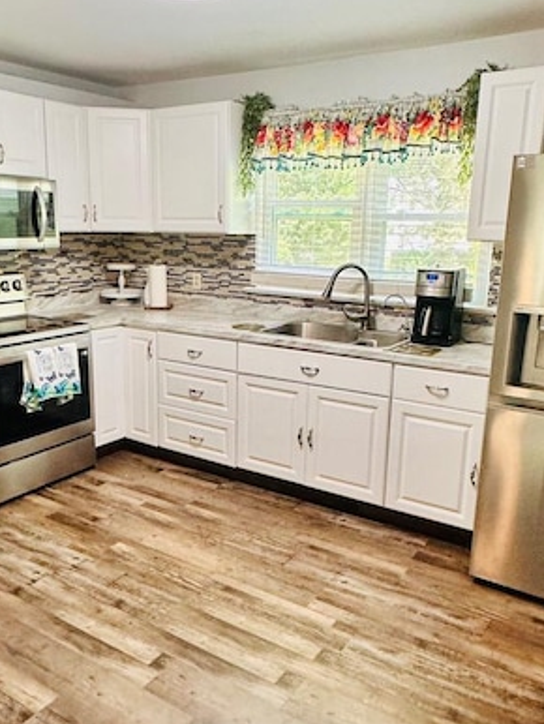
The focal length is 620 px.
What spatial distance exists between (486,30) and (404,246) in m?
1.10

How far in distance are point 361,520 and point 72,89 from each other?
334 centimetres

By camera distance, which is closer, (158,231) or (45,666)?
(45,666)

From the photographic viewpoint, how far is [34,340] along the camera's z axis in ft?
10.8

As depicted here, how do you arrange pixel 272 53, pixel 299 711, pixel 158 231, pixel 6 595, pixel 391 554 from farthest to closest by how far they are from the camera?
1. pixel 158 231
2. pixel 272 53
3. pixel 391 554
4. pixel 6 595
5. pixel 299 711

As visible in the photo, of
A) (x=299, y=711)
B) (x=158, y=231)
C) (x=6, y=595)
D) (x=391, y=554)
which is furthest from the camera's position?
(x=158, y=231)

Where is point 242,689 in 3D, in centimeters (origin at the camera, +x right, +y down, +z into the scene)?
(-10, 108, 203)

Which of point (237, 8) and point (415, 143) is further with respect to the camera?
point (415, 143)

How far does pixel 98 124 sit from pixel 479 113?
7.60 feet

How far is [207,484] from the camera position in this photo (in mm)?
3623

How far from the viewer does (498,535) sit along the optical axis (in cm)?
264

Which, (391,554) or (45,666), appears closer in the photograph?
(45,666)

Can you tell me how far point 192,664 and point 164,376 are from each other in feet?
6.51

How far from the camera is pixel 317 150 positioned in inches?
144

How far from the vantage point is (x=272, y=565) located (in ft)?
9.08

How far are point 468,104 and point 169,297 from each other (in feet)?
7.45

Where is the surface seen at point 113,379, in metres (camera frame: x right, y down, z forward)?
(-1.01, 0.11, 3.87)

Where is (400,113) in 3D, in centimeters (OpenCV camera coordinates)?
(68, -134, 340)

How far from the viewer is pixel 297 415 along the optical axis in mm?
3336

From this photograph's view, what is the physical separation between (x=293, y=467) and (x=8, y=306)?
2.01 m

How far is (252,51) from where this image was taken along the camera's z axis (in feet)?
11.3

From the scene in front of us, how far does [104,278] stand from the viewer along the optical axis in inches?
182

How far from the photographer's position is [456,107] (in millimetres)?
3225
